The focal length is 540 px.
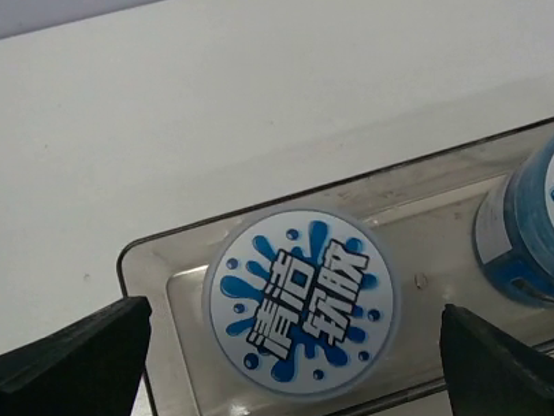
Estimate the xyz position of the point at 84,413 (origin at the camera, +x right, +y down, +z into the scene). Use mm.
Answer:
(-39, 42, 109)

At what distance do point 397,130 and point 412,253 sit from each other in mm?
60

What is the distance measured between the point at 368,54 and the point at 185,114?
0.095 meters

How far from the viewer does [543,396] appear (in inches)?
3.07

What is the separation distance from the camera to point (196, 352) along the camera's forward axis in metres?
0.235

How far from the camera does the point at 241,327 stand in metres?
0.168

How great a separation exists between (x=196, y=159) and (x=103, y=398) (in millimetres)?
154

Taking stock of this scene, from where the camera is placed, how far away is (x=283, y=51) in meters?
0.272

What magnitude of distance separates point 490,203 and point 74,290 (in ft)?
0.612

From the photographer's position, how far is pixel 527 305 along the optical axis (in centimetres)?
23.0

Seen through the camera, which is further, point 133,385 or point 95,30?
point 95,30

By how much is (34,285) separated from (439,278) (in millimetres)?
183

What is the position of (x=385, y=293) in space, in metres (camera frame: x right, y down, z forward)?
(0.035, 0.027, 0.168)

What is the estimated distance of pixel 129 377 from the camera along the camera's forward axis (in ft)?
0.447

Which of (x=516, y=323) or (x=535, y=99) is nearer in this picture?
(x=516, y=323)

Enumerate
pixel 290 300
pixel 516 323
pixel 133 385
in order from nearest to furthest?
pixel 133 385
pixel 290 300
pixel 516 323

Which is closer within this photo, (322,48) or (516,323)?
(516,323)

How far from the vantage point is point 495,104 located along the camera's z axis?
0.260 m

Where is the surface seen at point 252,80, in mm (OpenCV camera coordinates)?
(-11, -62, 269)

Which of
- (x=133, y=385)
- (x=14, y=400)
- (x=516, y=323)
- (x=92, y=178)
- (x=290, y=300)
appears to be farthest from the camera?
(x=92, y=178)

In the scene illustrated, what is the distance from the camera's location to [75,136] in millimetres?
265

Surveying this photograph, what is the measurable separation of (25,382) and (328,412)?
0.161 meters

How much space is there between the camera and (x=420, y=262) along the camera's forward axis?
241 mm
